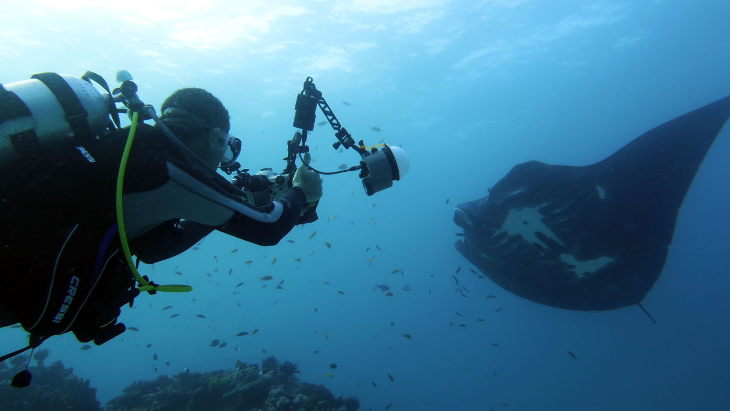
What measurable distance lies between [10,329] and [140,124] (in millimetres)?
102316

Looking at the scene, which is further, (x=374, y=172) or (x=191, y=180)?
(x=374, y=172)

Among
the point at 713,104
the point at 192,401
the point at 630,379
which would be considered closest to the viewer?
the point at 713,104

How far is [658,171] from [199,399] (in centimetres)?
1846

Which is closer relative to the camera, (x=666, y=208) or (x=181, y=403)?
(x=666, y=208)

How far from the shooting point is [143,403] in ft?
45.0

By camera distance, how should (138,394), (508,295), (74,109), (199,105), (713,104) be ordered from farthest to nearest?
(508,295) > (138,394) > (713,104) > (199,105) > (74,109)

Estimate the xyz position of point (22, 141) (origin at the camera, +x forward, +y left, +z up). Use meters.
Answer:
(1.61, 1.88, 0.35)

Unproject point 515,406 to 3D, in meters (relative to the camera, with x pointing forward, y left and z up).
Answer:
(30.38, -15.62, -20.82)

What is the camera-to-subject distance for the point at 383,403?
30.4m

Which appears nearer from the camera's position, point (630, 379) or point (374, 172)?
point (374, 172)

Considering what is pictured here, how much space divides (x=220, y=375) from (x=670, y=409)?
44.7 metres

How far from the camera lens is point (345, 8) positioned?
780 inches

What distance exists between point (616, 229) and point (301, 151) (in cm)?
1042

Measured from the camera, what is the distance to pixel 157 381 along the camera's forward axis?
54.6ft

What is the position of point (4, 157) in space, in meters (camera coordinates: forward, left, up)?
(1.54, 1.89, 0.25)

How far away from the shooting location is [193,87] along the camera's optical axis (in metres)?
2.54

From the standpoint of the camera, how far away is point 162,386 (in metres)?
15.9

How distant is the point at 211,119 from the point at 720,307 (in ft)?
299

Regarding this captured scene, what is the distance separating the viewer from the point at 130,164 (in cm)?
180

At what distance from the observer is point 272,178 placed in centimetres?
314

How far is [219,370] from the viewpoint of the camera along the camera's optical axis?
642 inches

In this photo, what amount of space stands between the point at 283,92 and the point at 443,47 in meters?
15.7
